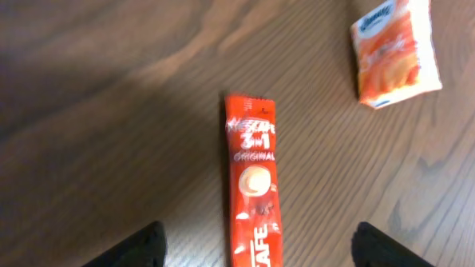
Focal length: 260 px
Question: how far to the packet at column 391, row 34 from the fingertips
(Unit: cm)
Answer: approximately 18 centimeters

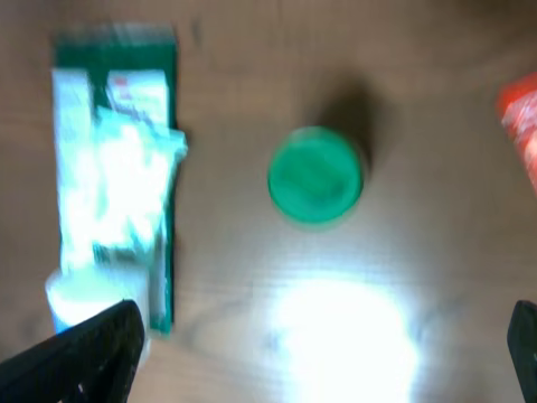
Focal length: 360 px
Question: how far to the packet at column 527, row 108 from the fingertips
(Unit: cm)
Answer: approximately 27 centimeters

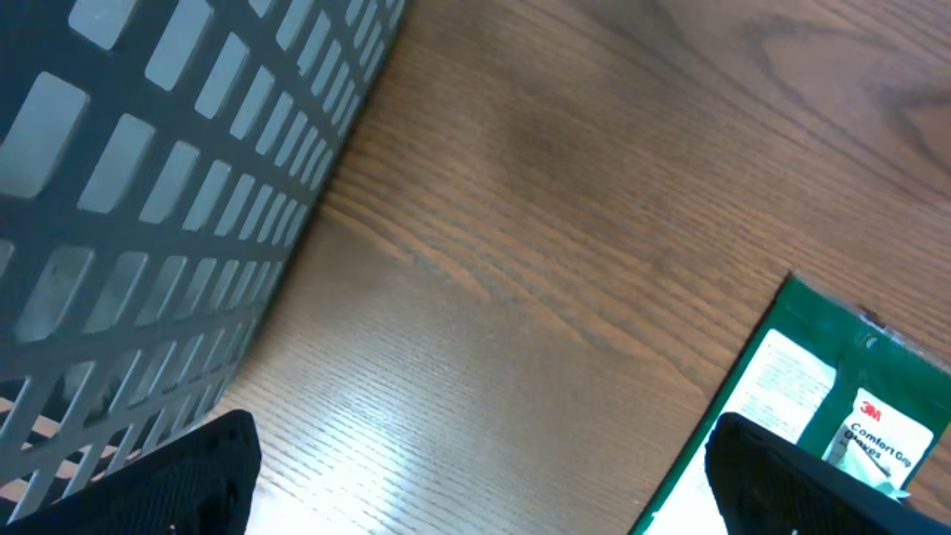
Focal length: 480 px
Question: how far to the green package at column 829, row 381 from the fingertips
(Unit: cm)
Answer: approximately 33 centimeters

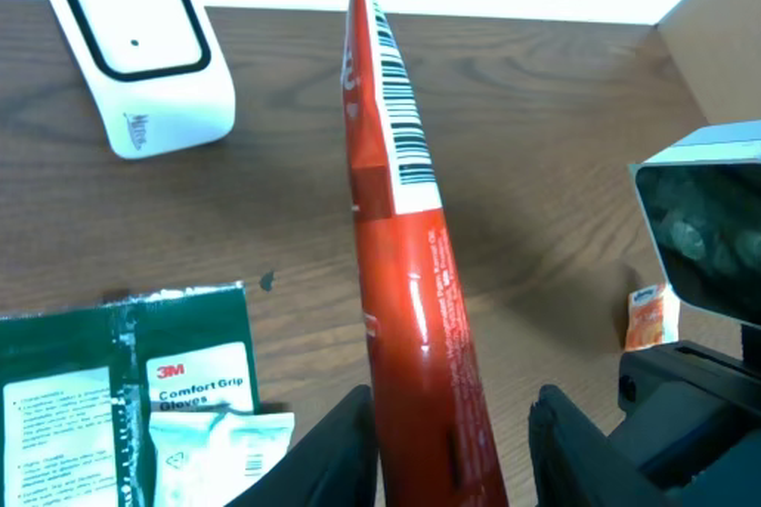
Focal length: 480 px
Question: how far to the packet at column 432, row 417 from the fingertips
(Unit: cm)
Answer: approximately 2 centimeters

